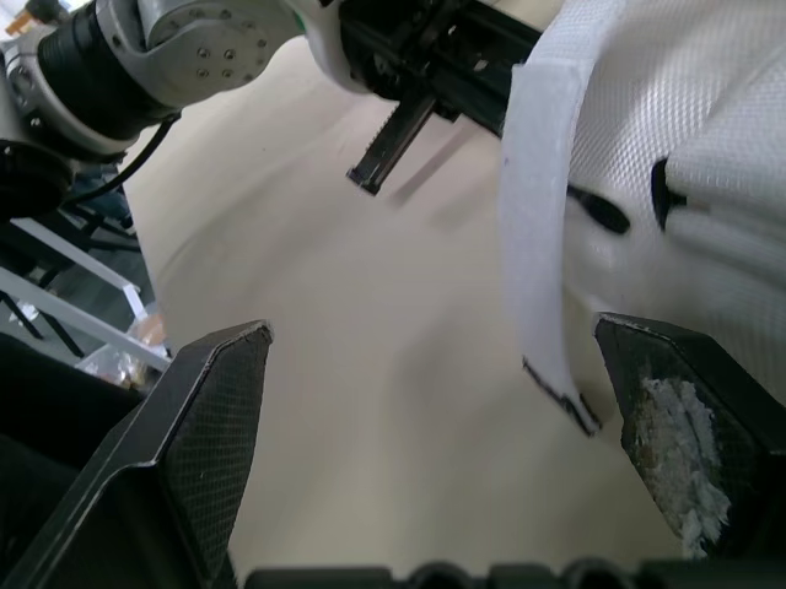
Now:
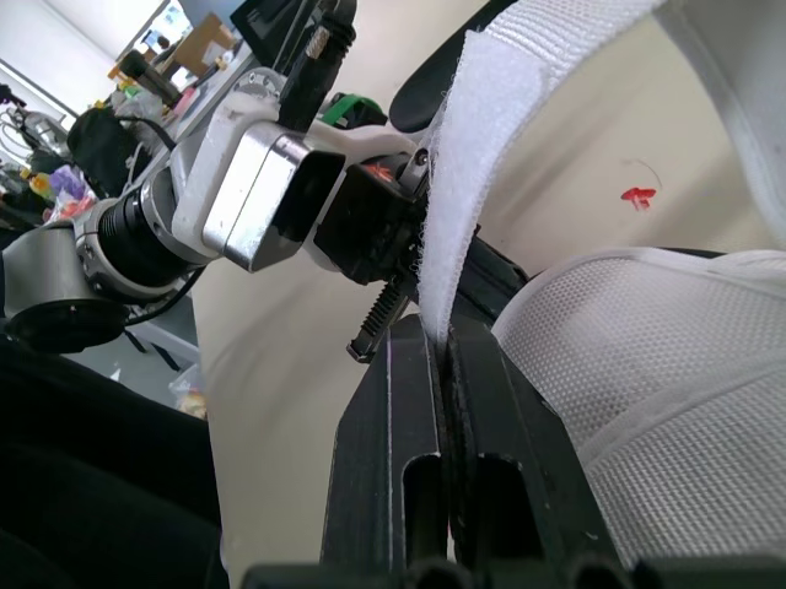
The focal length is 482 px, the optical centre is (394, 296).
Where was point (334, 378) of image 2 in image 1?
[321, 242]
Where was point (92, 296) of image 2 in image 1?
[28, 140]
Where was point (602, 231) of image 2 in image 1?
hidden
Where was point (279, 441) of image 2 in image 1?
[254, 311]
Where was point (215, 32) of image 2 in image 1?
out of view
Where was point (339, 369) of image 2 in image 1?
[326, 234]
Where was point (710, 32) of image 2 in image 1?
out of view
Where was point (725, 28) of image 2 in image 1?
out of view
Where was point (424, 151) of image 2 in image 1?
out of view
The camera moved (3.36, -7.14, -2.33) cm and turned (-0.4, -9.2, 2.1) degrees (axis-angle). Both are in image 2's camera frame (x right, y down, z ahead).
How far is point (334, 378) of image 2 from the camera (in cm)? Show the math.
Match in image 1: (321, 242)
Lens distortion: small
Without the rotation = (321, 242) rotated by (0.4, 9.2, -2.1) degrees = (397, 240)
Shift in y = 240 - 378 = -138 px
Pixels from centre = 240 - 296 = -56 px
Depth = (focal length * move down - pixels from centre * move ahead) / shift = (482 * (-7.14) - (-56) * (-2.33)) / (-138) = (-3441.48 - 130.48) / (-138) = -3571.96 / (-138) = 25.9 cm
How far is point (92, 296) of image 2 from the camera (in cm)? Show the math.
Match in image 1: (28, 140)
Lens distortion: small
Without the rotation = (28, 140) rotated by (0.4, 9.2, -2.1) degrees = (132, 163)
Shift in y = 163 - 296 = -133 px
Pixels from centre = 163 - 296 = -133 px
Depth = (focal length * move down - pixels from centre * move ahead) / shift = (482 * (-7.14) - (-133) * (-2.33)) / (-133) = (-3441.48 - 309.89) / (-133) = -3751.37 / (-133) = 28.2 cm
